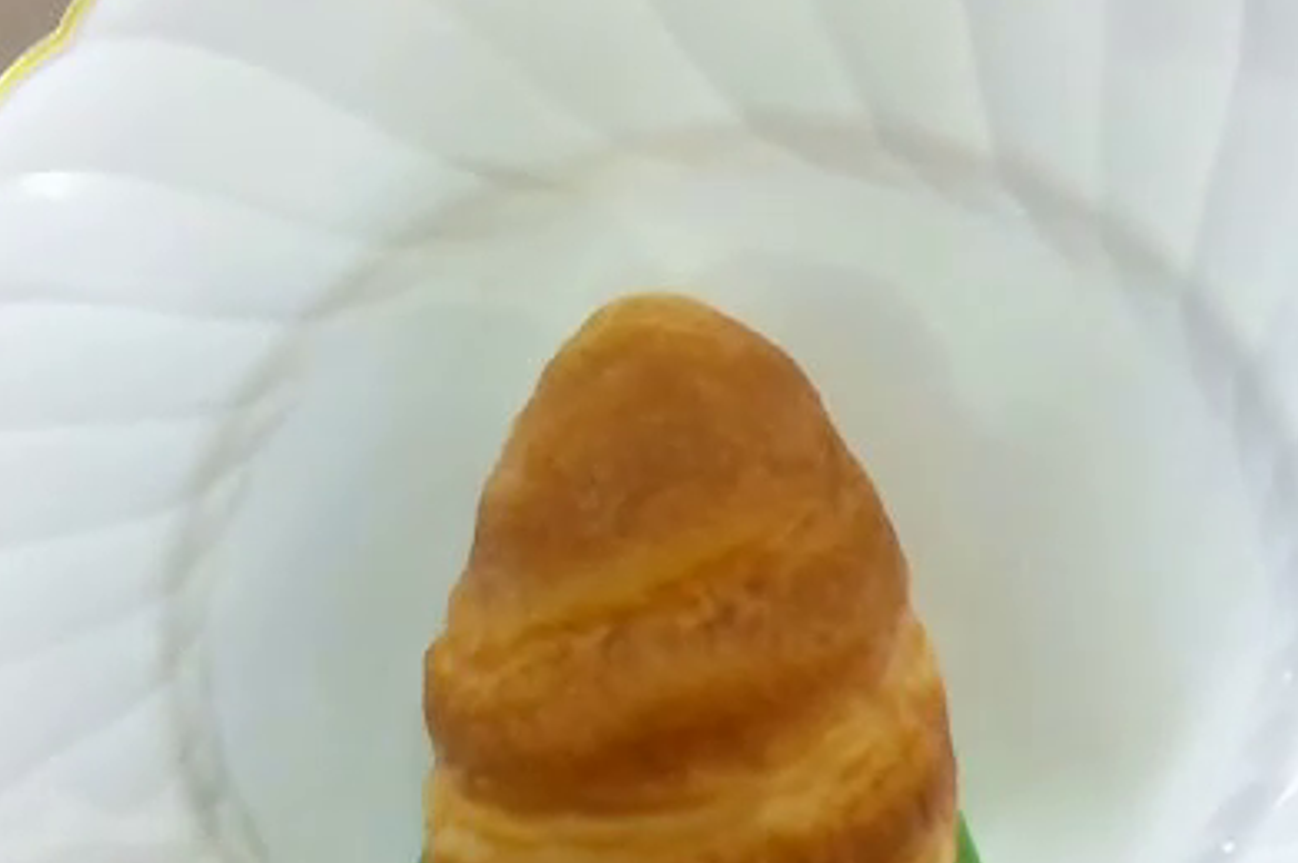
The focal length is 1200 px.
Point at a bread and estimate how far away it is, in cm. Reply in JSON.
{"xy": [688, 788], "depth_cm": 10.4}
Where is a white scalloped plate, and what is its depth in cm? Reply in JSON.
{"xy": [888, 44], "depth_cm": 10.6}
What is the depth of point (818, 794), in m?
0.104
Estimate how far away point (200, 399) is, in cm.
12.2
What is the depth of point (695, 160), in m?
0.113
